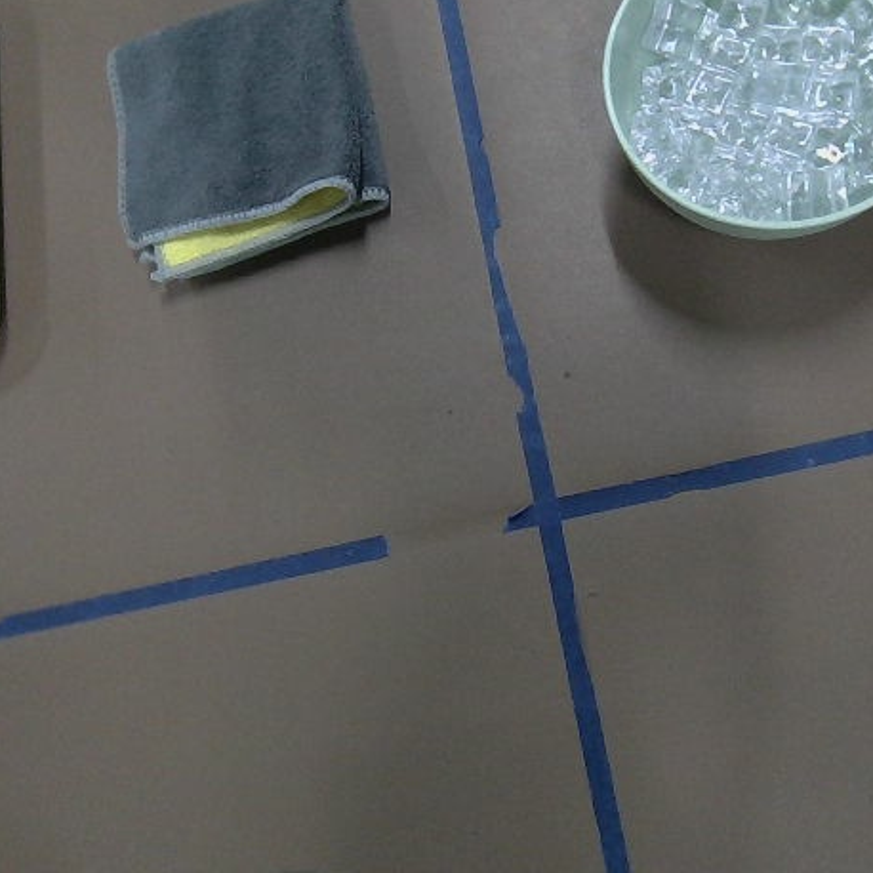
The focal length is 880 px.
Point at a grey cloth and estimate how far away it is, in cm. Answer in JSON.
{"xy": [243, 105], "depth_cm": 41.7}
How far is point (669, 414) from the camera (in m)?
0.38
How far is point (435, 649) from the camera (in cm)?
37.5
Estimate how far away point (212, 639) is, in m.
0.39
